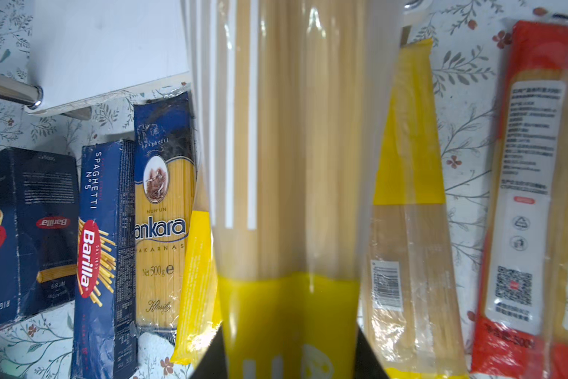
* **the barcode label at pixel (383, 269) est. width:** 0.024 meters
